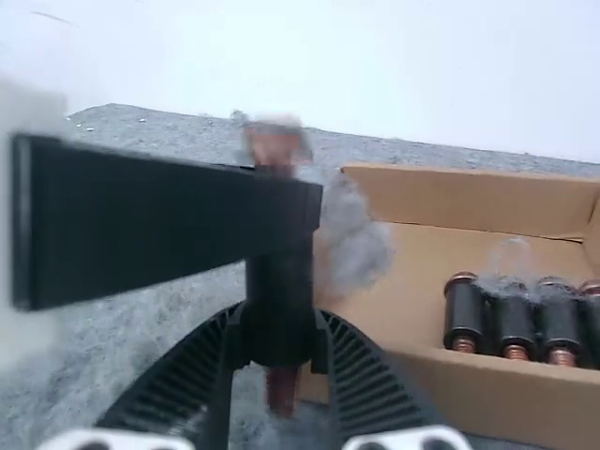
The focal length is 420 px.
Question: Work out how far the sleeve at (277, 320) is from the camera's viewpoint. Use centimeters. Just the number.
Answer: 10.8

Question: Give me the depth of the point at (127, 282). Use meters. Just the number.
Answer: 0.062

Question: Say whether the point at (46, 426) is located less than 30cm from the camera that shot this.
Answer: yep

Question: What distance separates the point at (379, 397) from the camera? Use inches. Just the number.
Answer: 3.3

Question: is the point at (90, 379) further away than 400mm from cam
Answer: nope

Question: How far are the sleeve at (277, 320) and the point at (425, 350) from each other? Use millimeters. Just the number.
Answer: 62

